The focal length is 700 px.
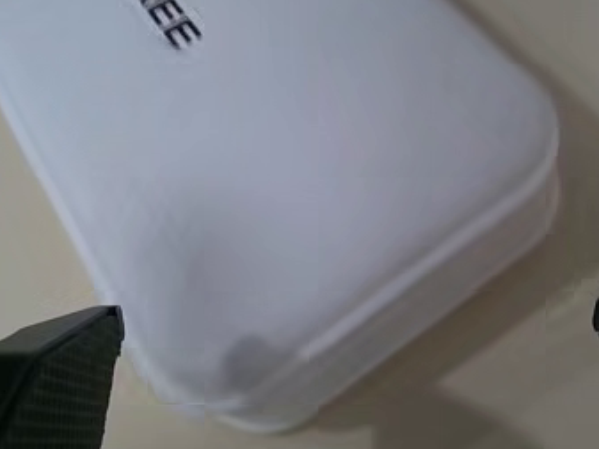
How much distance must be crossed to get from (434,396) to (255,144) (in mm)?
58

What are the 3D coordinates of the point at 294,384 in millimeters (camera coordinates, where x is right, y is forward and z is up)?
(-1, 117, -27)

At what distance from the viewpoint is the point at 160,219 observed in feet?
0.41

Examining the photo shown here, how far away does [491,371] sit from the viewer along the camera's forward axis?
0.433ft

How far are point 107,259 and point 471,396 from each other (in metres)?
0.07

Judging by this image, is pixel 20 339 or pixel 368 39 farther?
pixel 368 39

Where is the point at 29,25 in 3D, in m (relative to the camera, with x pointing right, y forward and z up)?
(-0.061, 0.160, 0.045)

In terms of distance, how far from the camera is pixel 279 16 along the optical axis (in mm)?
139

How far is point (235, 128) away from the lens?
12.9cm

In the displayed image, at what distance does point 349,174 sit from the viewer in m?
0.12

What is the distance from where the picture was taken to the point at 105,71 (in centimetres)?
14.6

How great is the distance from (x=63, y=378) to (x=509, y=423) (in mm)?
83

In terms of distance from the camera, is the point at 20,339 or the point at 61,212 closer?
the point at 20,339

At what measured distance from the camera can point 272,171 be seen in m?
0.12

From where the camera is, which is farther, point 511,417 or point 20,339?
point 511,417

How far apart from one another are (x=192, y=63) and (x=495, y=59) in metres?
0.06

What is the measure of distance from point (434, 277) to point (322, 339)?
0.070ft

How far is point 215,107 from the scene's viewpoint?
0.437 feet

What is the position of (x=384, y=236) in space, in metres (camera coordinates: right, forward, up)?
(0.014, 0.112, -0.002)

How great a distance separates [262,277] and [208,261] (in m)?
0.01

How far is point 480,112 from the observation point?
0.12 metres
